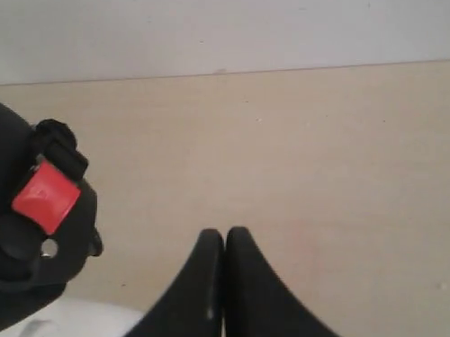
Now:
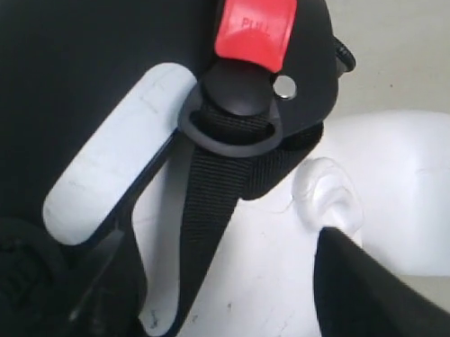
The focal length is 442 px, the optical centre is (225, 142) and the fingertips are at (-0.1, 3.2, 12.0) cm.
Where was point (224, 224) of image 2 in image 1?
out of view
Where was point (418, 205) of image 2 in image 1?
out of view
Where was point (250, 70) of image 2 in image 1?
[31, 227]
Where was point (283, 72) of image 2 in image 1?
[53, 236]
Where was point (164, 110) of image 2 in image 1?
out of view
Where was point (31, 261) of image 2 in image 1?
out of view
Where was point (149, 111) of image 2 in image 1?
out of view
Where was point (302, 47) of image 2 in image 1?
[72, 225]
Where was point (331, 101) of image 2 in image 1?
[77, 270]
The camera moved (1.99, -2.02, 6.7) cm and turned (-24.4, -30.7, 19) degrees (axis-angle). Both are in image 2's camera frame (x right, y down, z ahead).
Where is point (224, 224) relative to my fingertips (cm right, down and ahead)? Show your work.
Same point in image 1: out of view, so can't triangulate
Estimated depth ~ 14.0 cm
Right of the camera = (x - centre x) * depth / focal length = (224 - 225) * 14.0 / 442 = 0.0 cm
Down from the camera = (y - centre y) * depth / focal length = (224 - 142) * 14.0 / 442 = 2.6 cm
From the fingertips = (right, down, depth) - fingertips = (0.0, 2.6, 14.0) - (-0.1, 3.2, 12.0) = (0.1, -0.6, 2.0) cm
Between the fingers? no
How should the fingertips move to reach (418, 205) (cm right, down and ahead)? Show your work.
Same point in image 1: out of view, so can't triangulate
Estimated depth ~ 30.8 cm
Right of the camera ~ 13.3 cm
Down from the camera ~ 4.3 cm
From the fingertips = (right, down, depth) - fingertips = (13.3, 4.3, 30.8) - (-0.1, 3.2, 12.0) = (13.4, 1.1, 18.8) cm
Between the fingers? no
